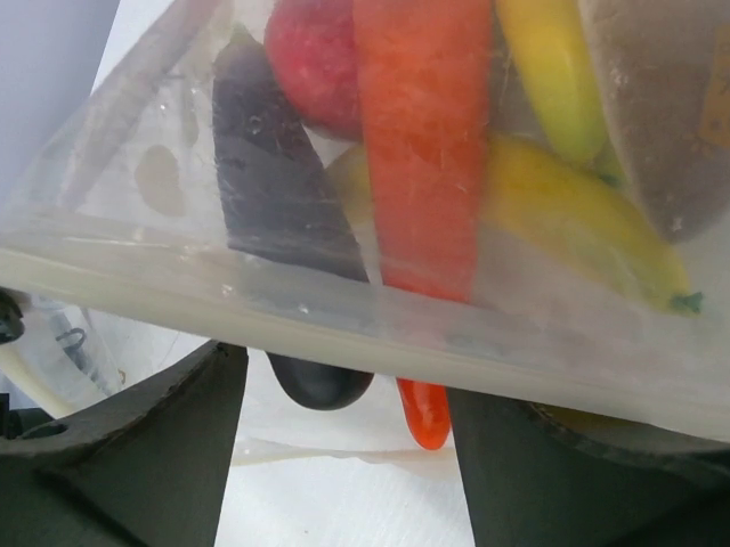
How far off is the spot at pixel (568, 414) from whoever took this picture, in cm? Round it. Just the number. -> 8
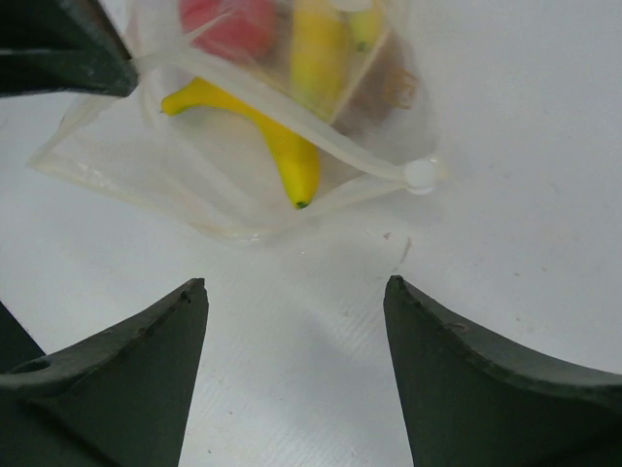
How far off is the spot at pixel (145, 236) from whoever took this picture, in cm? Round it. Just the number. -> 33
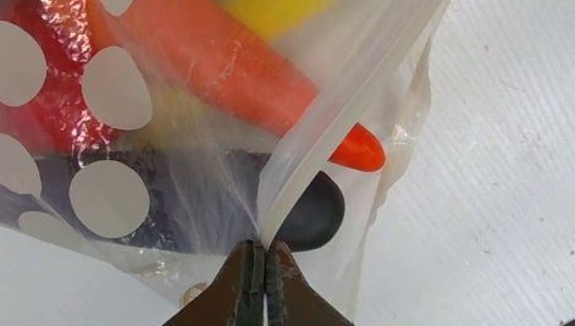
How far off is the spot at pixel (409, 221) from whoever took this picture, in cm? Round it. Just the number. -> 32
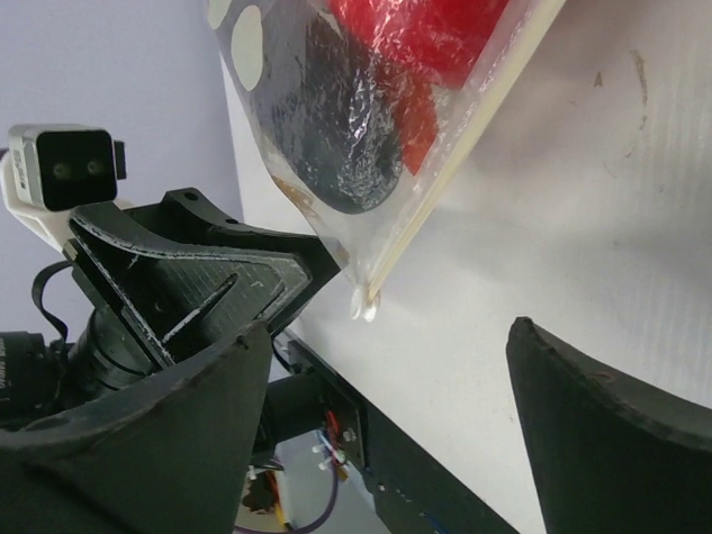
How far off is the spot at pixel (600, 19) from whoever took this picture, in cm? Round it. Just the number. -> 16
